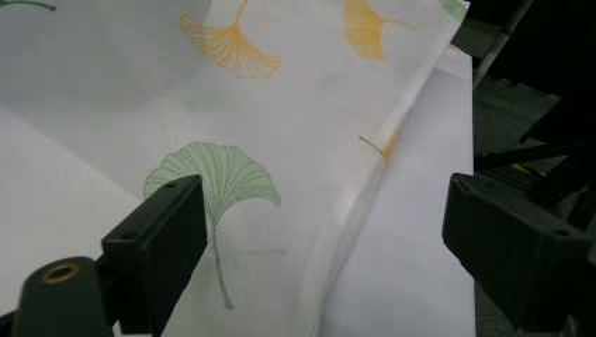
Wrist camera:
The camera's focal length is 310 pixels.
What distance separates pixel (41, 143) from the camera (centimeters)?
15.7

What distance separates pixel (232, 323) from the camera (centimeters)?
12.2

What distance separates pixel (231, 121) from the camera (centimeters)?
19.6

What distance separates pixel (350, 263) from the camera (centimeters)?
15.6

